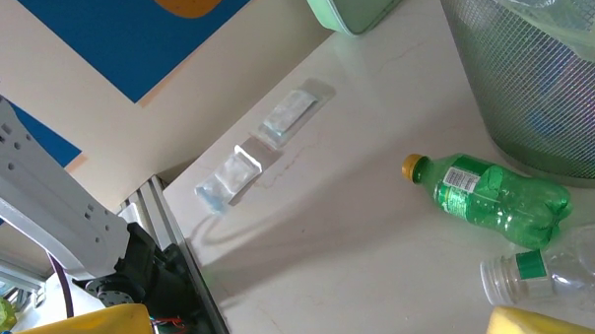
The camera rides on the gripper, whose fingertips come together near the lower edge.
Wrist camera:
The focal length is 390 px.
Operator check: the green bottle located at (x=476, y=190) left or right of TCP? right
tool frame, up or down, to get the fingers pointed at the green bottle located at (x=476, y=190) down
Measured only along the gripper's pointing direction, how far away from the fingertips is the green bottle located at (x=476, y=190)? ~242 mm
